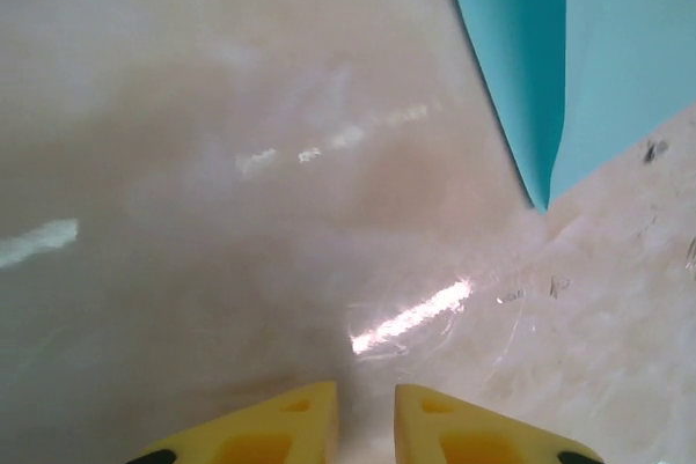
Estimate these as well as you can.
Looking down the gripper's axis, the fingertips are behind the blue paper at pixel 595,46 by 6 cm.
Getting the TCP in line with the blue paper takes 6 cm to the right and 7 cm up.
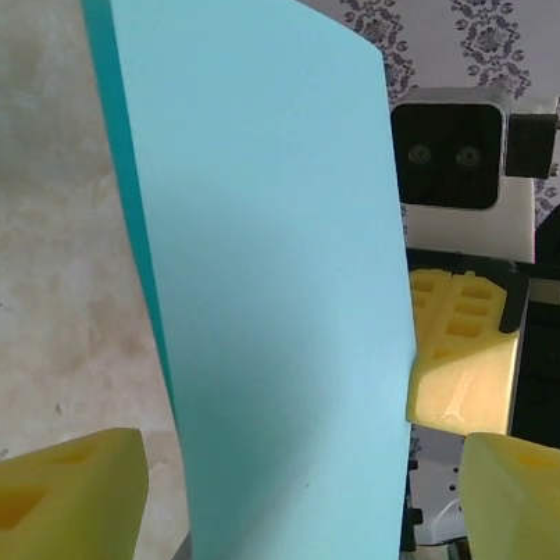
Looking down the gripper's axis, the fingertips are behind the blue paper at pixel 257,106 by 2 cm.
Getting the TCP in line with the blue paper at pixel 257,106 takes 1 cm to the left and 6 cm up.
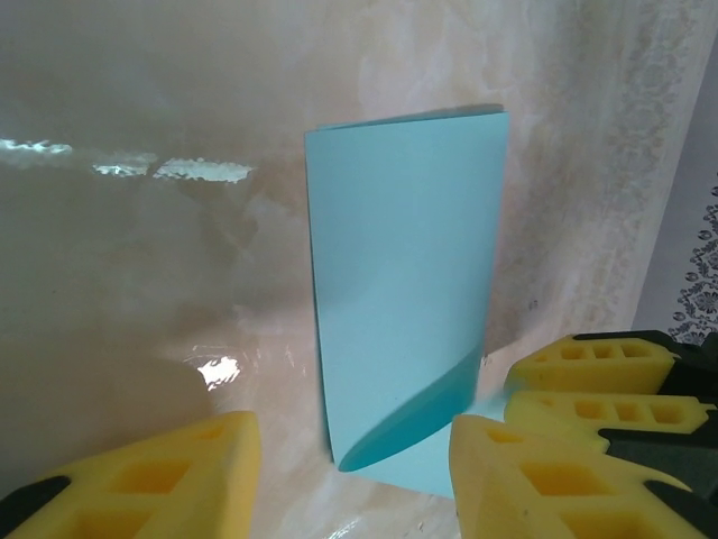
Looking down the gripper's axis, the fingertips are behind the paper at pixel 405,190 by 6 cm.
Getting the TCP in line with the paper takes 1 cm to the right and 4 cm up.
